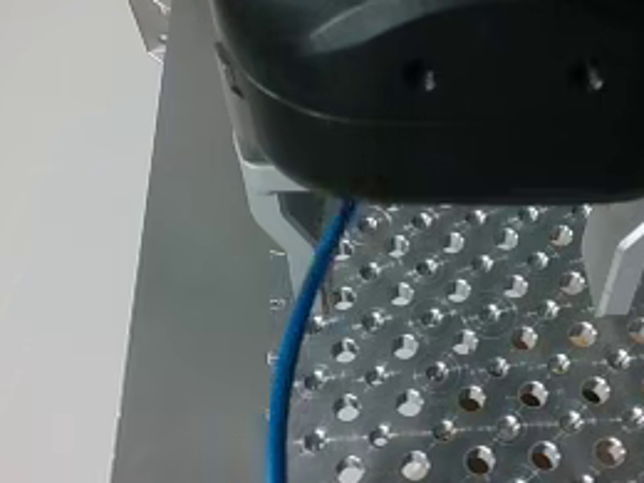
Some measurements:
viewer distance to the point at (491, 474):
8.7in
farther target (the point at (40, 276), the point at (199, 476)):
the point at (40, 276)
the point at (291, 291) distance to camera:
10.4in
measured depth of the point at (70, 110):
13.3in
